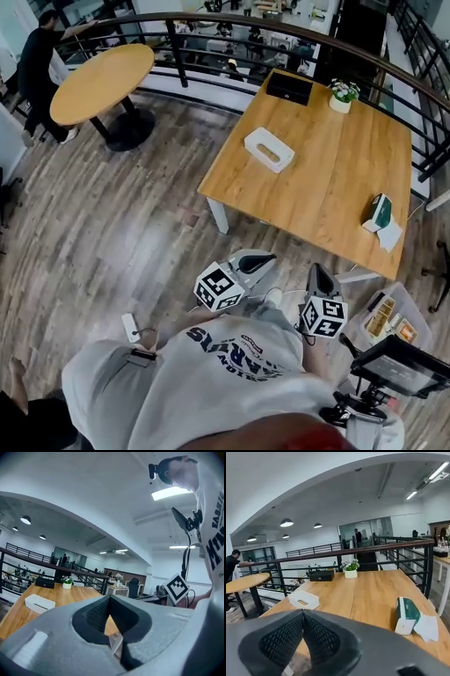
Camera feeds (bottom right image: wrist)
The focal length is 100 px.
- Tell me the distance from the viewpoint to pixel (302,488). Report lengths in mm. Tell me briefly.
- The estimated depth of pixel (302,488) from the camera is 1358 mm.
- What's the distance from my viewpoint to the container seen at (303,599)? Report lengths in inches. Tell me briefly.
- Relative to the camera, the container seen at (303,599) sits at a depth of 25.7 in.
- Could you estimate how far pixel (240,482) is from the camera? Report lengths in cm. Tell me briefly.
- The camera sees pixel (240,482) at a depth of 138.7 cm.
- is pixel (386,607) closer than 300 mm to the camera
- nope
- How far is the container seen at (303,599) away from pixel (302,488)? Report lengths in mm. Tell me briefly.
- The distance from the container seen at (303,599) to pixel (302,488) is 1716 mm.
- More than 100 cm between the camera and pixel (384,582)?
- nope
